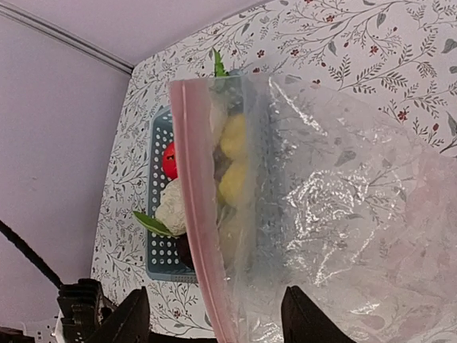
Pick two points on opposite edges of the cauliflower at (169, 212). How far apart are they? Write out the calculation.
True span ≈ 7.2 cm
Opposite edges: (167, 185), (172, 233)
Span in the image = √((172 − 167)² + (233 − 185)²) = 48 px
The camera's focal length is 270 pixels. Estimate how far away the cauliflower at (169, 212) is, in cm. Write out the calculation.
Depth = focal length × true span ÷ span in the image = 270 × 7.2 ÷ 48 = 40.5 cm
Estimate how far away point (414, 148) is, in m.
0.26
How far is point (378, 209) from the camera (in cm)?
28.0
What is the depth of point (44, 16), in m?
0.62
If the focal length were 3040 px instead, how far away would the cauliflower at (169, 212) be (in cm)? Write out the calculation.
Depth = focal length × true span ÷ span in the image = 3040 × 7.2 ÷ 48 = 456.0 cm
